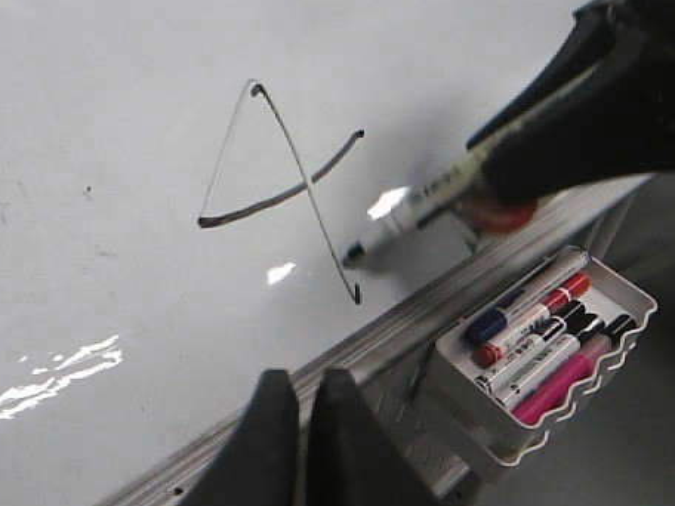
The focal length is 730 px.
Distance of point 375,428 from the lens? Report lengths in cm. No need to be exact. 9 centimeters
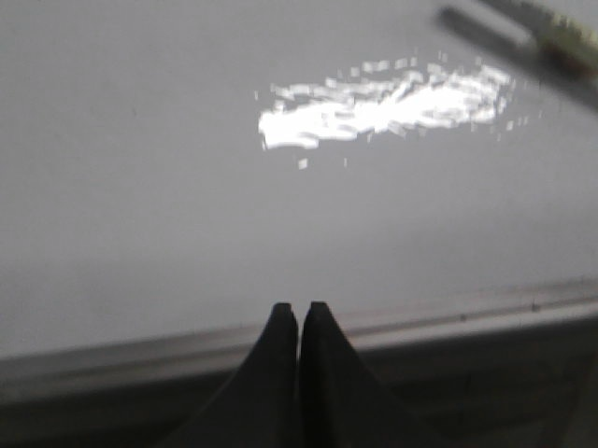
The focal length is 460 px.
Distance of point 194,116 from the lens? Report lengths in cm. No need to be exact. 22 centimeters
